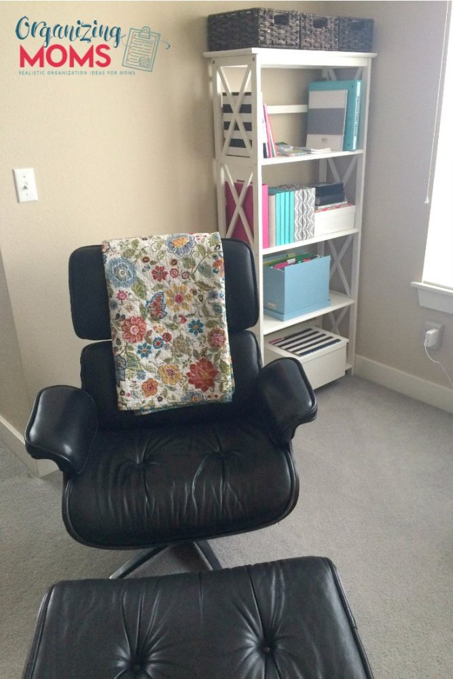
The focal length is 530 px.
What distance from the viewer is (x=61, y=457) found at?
1.38 m

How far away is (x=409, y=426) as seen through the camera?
2383mm

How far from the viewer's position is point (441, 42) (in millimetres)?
2102

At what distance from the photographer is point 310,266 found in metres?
2.46

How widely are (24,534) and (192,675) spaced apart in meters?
1.09

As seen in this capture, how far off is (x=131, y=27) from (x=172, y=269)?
948mm

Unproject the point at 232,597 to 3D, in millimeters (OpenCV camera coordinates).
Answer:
(13, 552, 1138)

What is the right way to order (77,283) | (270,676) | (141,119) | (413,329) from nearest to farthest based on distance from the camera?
(270,676), (77,283), (141,119), (413,329)

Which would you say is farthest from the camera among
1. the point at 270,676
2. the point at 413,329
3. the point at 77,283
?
the point at 413,329

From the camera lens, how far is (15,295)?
192 centimetres

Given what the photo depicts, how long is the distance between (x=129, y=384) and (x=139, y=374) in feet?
0.15

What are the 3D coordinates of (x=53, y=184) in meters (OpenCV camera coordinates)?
(-0.62, -0.55, 1.90)

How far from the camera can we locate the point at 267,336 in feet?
9.07

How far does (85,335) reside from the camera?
67.5 inches

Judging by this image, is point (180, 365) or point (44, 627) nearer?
point (44, 627)

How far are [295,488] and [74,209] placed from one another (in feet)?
4.17

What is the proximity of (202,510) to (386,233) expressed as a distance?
1.69 metres

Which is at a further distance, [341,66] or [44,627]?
[341,66]

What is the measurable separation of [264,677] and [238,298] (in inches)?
42.6

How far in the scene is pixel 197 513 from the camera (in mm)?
1408

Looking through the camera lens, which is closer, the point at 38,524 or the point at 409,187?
the point at 38,524

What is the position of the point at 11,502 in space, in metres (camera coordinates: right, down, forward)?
(-0.82, 0.62, 2.03)

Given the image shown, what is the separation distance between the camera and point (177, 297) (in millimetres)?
1713
